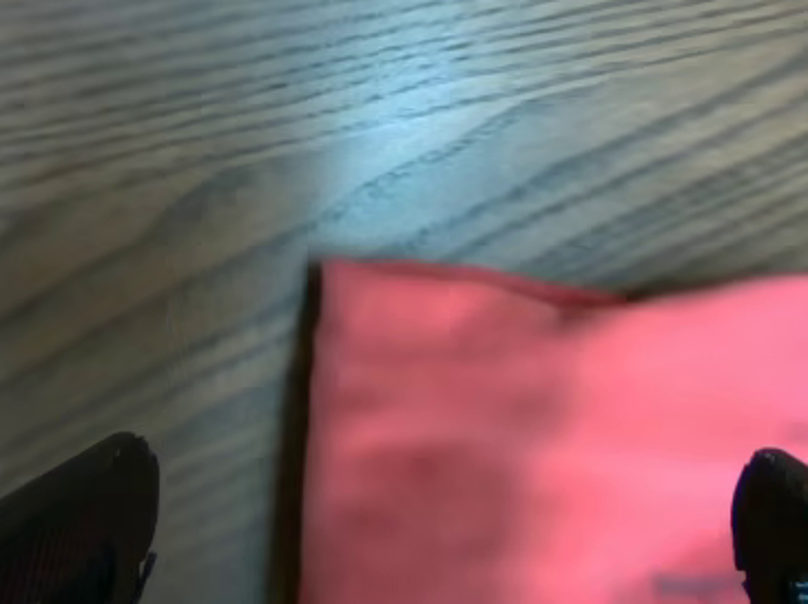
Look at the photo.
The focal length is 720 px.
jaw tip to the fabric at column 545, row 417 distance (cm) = 9.8
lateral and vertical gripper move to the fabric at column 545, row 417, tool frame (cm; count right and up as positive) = (2.5, -5.6)
